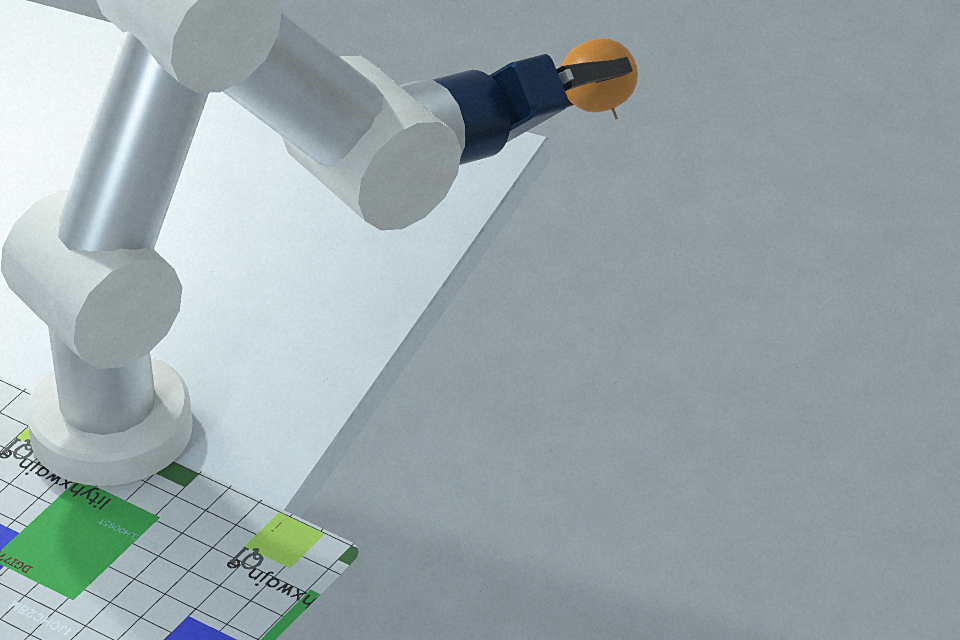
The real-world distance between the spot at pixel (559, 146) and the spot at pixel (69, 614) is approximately 179 centimeters.
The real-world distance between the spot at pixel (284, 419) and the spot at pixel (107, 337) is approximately 21 centimeters.
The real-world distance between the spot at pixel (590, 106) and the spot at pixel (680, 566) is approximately 99 centimeters.
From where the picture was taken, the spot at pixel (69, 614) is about 356 centimeters away.
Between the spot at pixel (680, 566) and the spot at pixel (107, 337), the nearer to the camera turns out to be the spot at pixel (107, 337).
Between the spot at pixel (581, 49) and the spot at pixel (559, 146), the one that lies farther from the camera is the spot at pixel (559, 146).
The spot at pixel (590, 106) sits 384 centimeters from the camera.
